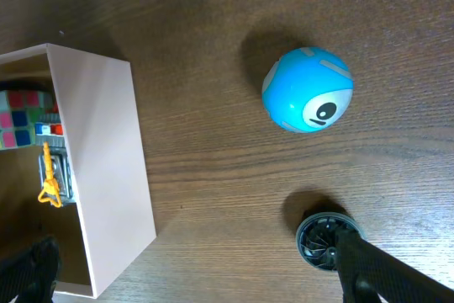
| sideways alignment to the yellow toy | 12 cm to the left |
| the pastel puzzle cube seen at (9, 109) horizontal offset from tool tip | 17 cm to the left |
| TCP advance needed to reach the pastel puzzle cube seen at (9, 109) | 18 cm |
| jaw tips to the yellow toy forward along the gripper's axis | 12 cm |
